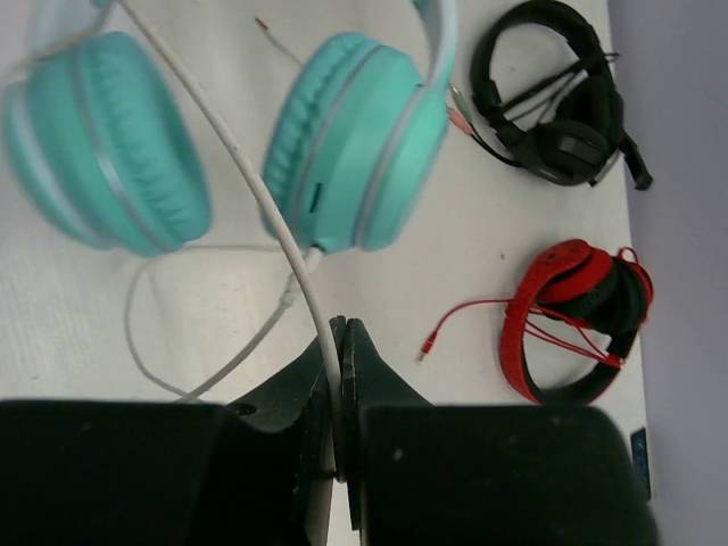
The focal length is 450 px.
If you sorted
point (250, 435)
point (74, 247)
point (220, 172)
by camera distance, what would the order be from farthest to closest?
point (220, 172) > point (74, 247) > point (250, 435)

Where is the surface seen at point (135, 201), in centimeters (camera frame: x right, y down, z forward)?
(-8.1, -2.8, 15.8)

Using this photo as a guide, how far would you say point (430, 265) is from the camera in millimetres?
456

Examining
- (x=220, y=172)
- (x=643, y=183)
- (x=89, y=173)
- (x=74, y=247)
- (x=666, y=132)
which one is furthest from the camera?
(x=666, y=132)

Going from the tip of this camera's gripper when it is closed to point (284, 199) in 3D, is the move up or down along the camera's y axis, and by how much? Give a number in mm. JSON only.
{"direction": "up", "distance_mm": 46}

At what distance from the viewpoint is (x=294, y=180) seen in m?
0.160

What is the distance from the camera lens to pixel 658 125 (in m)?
0.536

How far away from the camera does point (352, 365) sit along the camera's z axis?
0.099m

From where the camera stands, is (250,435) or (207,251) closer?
(250,435)

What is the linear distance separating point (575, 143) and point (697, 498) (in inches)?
19.73

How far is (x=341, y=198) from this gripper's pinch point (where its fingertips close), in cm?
4.7

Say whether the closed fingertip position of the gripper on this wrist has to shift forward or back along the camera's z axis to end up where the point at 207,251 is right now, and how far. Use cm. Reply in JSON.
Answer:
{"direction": "forward", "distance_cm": 21.8}

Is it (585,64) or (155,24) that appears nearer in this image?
(155,24)

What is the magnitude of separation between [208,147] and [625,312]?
1.457 ft

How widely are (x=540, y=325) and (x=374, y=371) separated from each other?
46.7cm

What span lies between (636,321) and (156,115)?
493mm

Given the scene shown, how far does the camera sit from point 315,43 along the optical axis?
15.70 inches

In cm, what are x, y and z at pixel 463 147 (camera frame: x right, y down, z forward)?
(10.4, -13.9, 46.8)

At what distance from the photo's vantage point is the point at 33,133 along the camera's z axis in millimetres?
149

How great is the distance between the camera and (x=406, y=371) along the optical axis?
44.9 centimetres

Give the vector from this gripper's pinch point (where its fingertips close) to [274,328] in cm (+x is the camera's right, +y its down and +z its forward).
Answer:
(-7.2, 2.6, 24.1)

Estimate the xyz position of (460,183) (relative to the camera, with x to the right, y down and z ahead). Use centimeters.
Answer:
(10.1, -10.1, 46.7)

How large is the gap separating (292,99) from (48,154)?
0.085 metres

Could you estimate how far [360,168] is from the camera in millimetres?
155

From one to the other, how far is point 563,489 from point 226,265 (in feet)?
1.209

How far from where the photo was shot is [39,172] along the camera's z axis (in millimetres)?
150

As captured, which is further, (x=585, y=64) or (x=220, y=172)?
(x=585, y=64)
